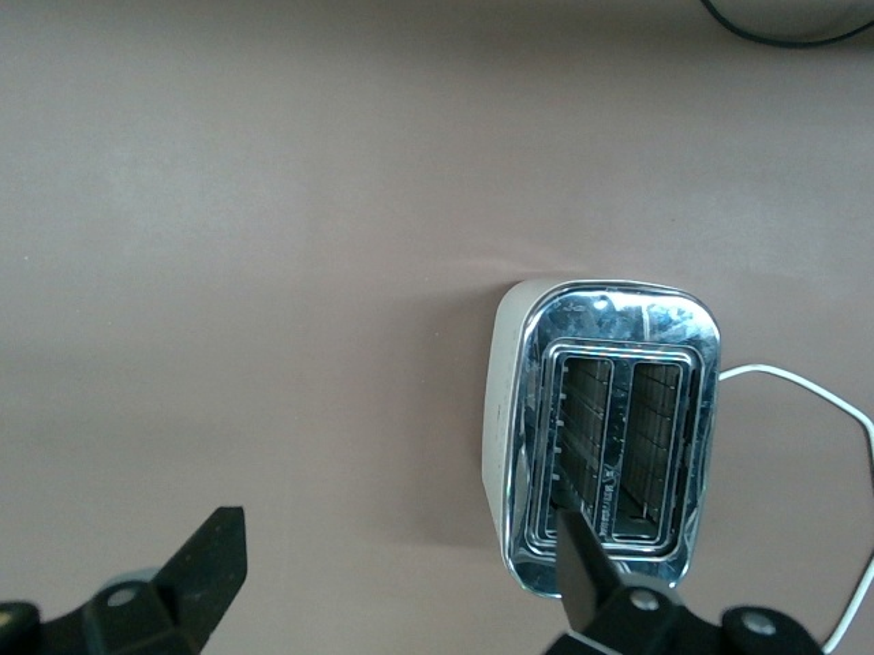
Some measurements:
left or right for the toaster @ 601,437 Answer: right
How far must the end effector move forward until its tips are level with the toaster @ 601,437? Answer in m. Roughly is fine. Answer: 0.23
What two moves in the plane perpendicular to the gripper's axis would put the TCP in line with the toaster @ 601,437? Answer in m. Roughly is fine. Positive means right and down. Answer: (0.13, 0.05)
